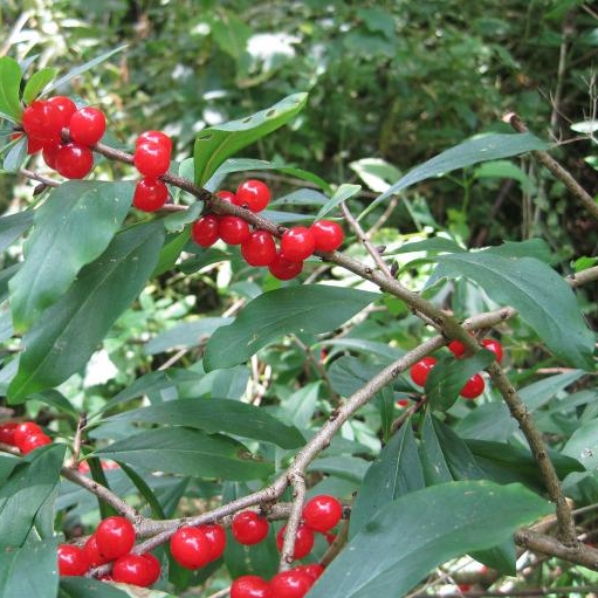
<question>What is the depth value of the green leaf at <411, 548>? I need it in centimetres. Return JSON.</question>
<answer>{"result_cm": 19.9}</answer>
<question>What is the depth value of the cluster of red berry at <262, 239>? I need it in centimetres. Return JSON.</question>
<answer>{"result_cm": 24.1}</answer>
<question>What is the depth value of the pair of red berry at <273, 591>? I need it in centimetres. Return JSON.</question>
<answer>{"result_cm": 20.4}</answer>
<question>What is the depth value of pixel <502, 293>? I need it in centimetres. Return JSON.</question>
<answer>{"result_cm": 23.2}</answer>
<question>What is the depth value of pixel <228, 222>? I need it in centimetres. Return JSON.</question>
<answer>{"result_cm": 23.9}</answer>
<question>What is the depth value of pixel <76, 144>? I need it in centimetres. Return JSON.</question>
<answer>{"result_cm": 22.7}</answer>
